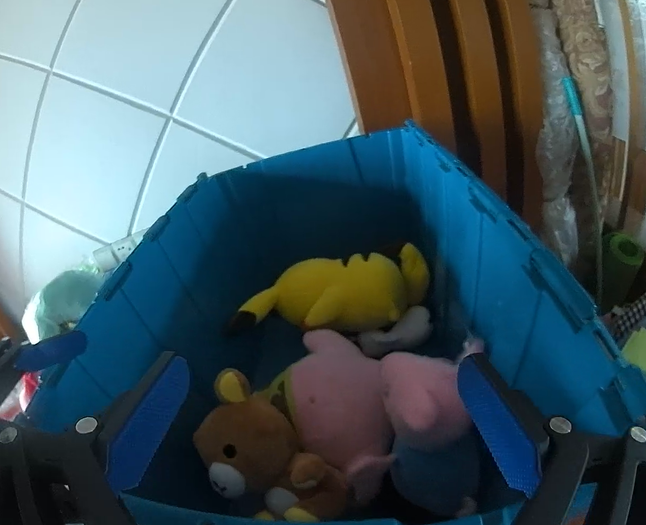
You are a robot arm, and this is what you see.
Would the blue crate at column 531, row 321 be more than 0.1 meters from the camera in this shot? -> Yes.
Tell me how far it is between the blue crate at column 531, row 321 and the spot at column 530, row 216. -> 0.798 meters.
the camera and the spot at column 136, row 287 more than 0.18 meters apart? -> Yes.
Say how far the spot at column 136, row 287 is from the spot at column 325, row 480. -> 0.285 meters.
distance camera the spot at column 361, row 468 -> 0.269 meters.
